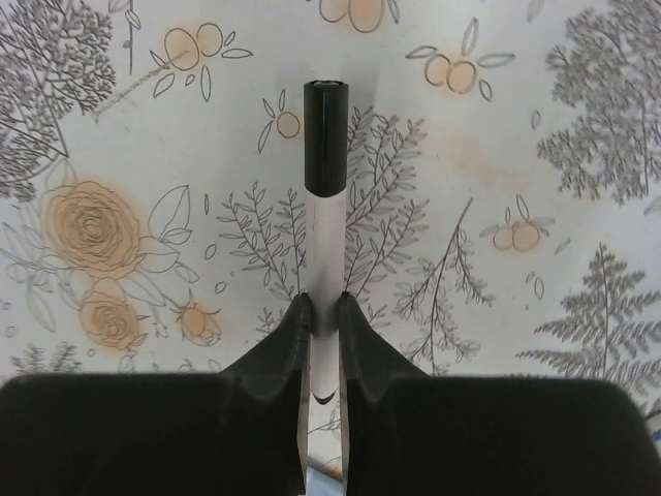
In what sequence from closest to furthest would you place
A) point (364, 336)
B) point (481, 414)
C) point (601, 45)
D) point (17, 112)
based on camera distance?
point (481, 414) → point (364, 336) → point (601, 45) → point (17, 112)

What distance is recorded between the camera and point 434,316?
16.1cm

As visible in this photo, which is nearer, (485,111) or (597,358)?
(485,111)

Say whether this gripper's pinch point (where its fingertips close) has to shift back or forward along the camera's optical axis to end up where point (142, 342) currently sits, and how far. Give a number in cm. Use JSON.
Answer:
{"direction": "forward", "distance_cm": 2.6}

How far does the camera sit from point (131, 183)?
150 millimetres

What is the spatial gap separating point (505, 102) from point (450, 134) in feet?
0.064

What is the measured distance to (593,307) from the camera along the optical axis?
0.154m

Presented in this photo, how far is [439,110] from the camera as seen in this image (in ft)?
0.437

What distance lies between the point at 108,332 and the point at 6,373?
2.40 inches

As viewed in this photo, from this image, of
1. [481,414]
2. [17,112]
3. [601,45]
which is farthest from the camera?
[17,112]

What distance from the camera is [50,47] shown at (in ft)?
0.442

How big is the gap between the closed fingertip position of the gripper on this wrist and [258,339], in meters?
0.040

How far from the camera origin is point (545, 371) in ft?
0.545

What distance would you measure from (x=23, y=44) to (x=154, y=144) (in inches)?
2.04

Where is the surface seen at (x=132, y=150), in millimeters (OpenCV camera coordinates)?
(-71, -37, 145)

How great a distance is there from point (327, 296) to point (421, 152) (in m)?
0.060

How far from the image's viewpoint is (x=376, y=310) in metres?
0.162

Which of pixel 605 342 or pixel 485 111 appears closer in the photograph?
pixel 485 111

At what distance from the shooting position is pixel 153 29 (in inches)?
5.14

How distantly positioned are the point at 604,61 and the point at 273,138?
4.25 inches

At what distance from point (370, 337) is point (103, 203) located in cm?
11.6

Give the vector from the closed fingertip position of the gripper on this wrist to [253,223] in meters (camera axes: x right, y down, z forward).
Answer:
(-0.028, -0.030, 0.003)

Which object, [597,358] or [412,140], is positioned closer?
[412,140]

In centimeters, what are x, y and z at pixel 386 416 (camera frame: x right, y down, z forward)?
(0.7, 1.9, 4.7)

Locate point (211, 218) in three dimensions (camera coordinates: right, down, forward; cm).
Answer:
(-4.5, -1.3, 15.3)

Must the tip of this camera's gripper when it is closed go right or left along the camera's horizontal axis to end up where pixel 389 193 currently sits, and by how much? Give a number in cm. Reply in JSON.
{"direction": "right", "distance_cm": 2.2}

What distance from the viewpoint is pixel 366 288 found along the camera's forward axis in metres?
0.158
